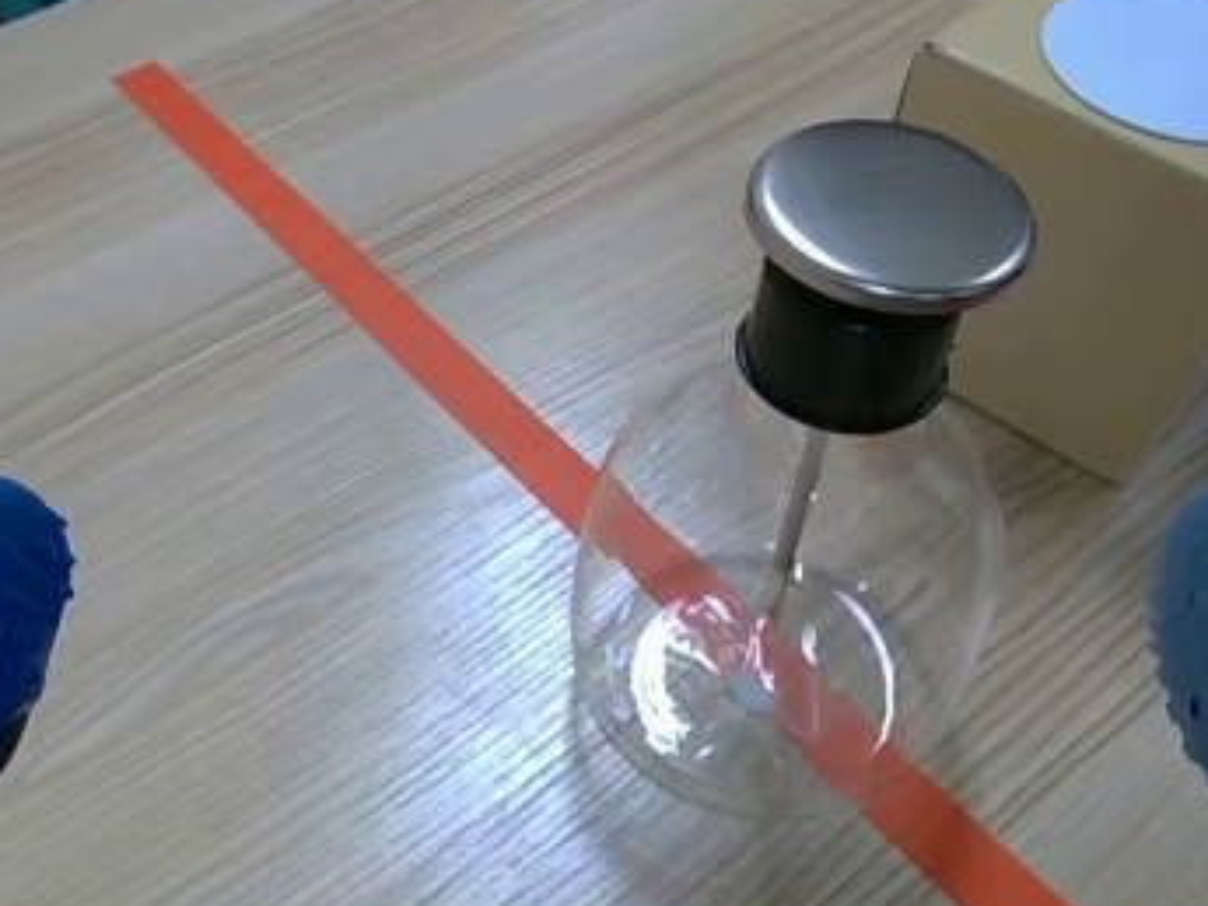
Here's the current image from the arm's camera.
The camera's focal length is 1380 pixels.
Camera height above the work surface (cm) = 30.6
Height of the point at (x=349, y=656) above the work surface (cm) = 0.0
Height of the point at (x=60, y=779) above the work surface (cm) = 0.0
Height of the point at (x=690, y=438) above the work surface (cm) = 8.8
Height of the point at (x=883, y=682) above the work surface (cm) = 4.7
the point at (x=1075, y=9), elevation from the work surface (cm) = 10.5
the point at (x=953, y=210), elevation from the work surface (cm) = 15.3
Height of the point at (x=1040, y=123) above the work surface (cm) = 9.4
